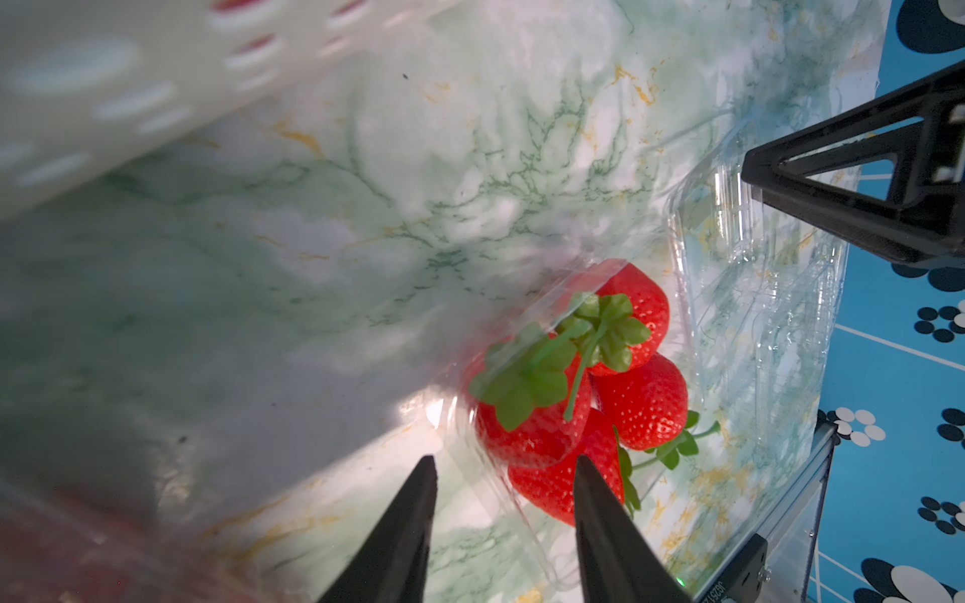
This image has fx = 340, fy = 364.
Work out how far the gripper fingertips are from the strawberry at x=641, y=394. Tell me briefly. Straight-line range from the fingertips to the strawberry at x=641, y=394: 0.069m.
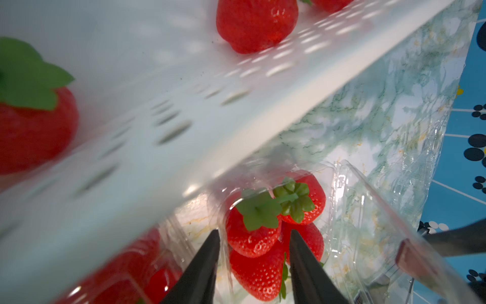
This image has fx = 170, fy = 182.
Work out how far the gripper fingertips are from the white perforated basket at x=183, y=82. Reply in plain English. Straight-line range from the fingertips to the white perforated basket: 0.091m.
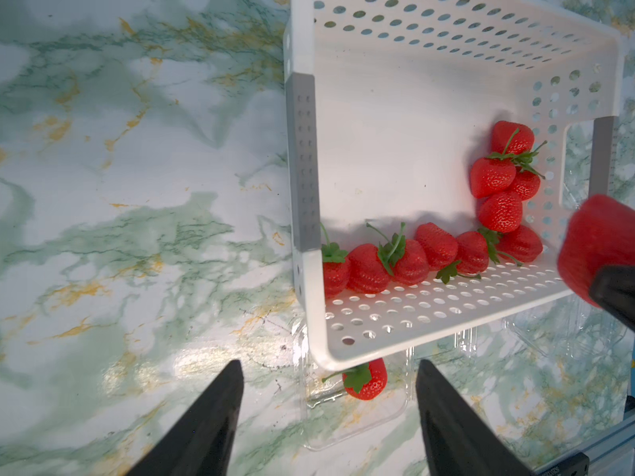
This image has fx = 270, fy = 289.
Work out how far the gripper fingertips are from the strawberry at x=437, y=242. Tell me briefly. Straight-line range from the fingertips to the strawberry at x=437, y=242: 0.181m.
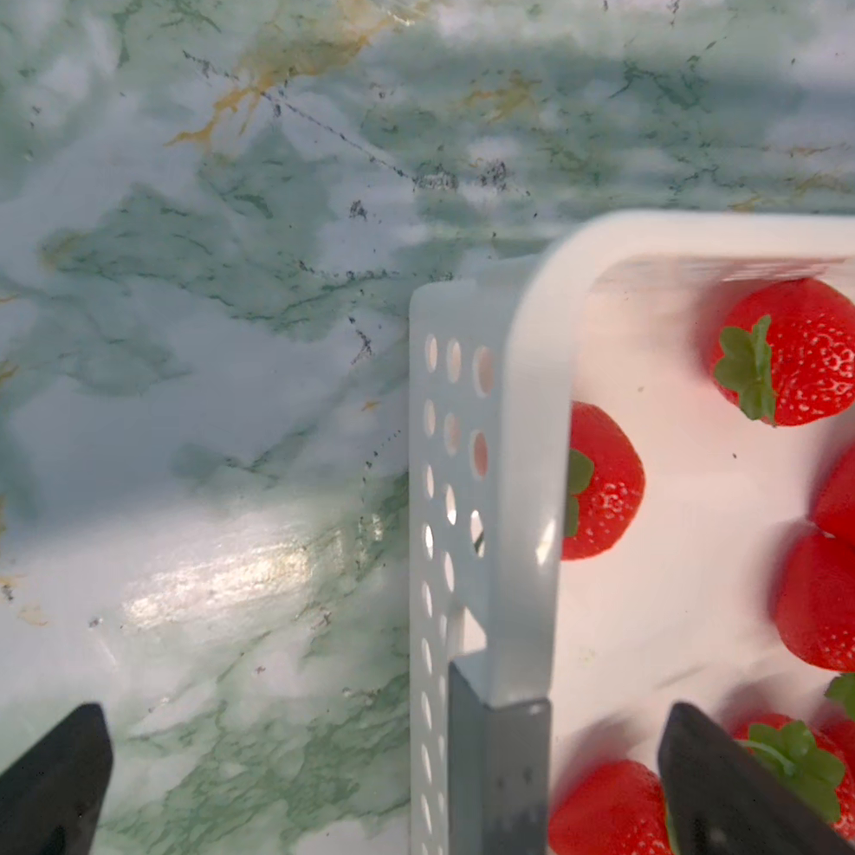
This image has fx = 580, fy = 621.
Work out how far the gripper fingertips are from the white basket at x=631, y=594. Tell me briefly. Straight-line range from the fingertips to the white basket: 0.139m.
